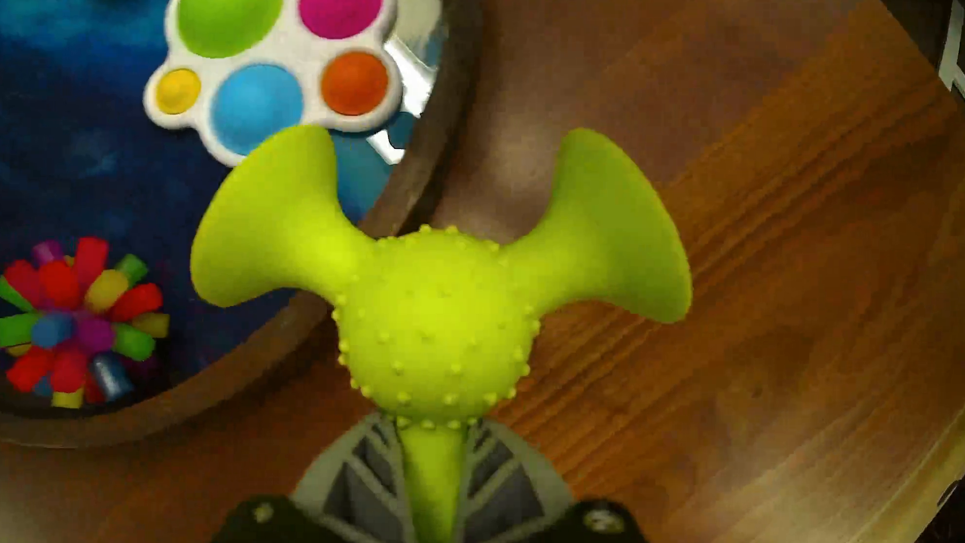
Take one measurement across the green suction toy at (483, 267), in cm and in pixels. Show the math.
True size ≈ 7.5 cm
Edges: (348, 370), (629, 159)
Size in pixels = √((629 − 348)² + (370 − 159)²) = 351 px
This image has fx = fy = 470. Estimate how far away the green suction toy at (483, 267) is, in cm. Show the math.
Depth = focal length × true size ÷ size in pixels = 470 × 7.5 ÷ 351 = 10.0 cm
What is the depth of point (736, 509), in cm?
22.0
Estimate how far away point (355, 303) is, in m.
0.105
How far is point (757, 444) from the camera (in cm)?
22.2
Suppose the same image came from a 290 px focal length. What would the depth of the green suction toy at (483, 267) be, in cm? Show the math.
Depth = focal length × true size ÷ size in pixels = 290 × 7.5 ÷ 351 = 6.2 cm
